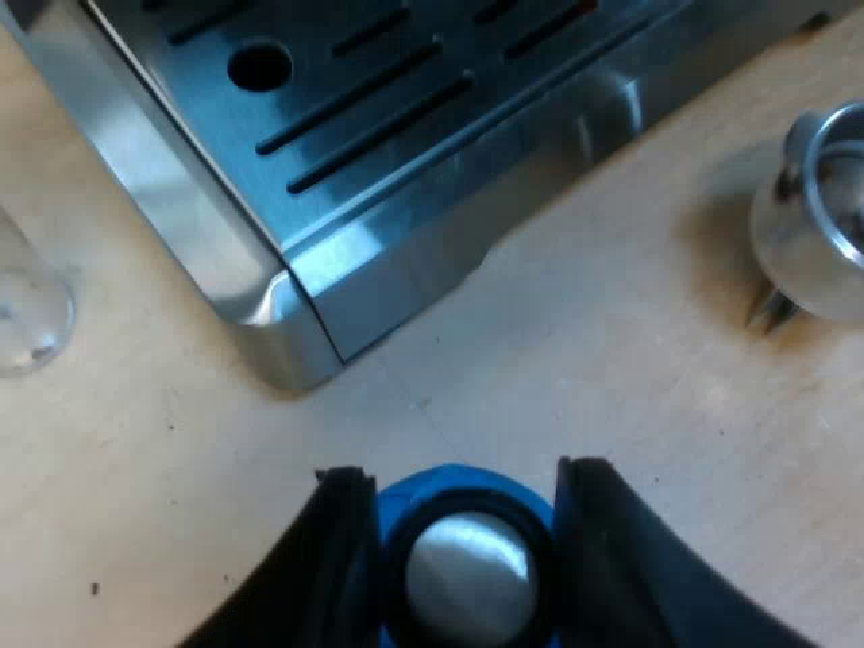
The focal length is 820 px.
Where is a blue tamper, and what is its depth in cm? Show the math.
Position in the image: (466, 567)
Endpoints: (385, 558), (549, 555)
Span in the image = sqrt((549 - 385)^2 + (558 - 555)^2) = 164 px
Actual span ≈ 2.2 cm
Depth = focal length * actual span / span in the image = 820 * 2.2 / 164 = 11.0 cm
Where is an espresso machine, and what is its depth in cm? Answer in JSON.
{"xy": [378, 162], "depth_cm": 23.9}
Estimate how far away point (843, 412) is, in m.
0.278
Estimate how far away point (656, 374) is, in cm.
28.0
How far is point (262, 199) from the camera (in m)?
0.232
